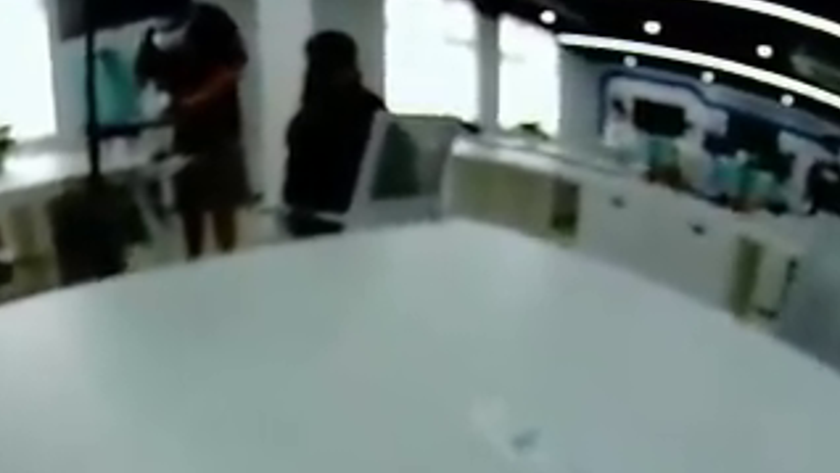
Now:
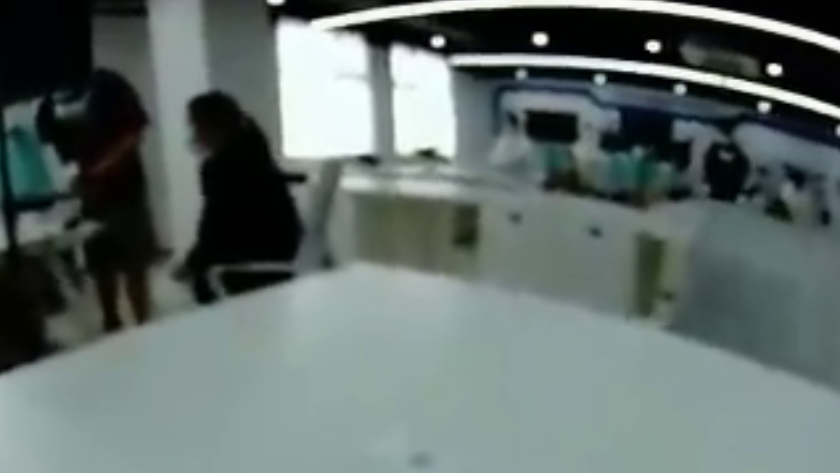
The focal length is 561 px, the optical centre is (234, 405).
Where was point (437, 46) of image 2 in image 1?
[546, 21]
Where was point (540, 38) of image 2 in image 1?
[651, 26]
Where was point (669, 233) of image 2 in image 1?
[771, 242]
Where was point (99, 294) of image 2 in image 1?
[184, 231]
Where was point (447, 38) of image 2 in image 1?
[558, 15]
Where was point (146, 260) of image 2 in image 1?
[236, 202]
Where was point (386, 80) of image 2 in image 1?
[494, 50]
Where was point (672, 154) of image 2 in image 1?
[774, 165]
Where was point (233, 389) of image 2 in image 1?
[314, 333]
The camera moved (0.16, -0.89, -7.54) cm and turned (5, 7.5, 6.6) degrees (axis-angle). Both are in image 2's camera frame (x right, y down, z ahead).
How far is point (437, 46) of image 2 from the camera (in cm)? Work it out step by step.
In image 1: (546, 21)
Lens distortion: too large to triangulate
Depth ≈ 495.3 cm
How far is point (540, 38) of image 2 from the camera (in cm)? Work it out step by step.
In image 1: (651, 26)
Lens distortion: too large to triangulate
Depth ≈ 422.2 cm
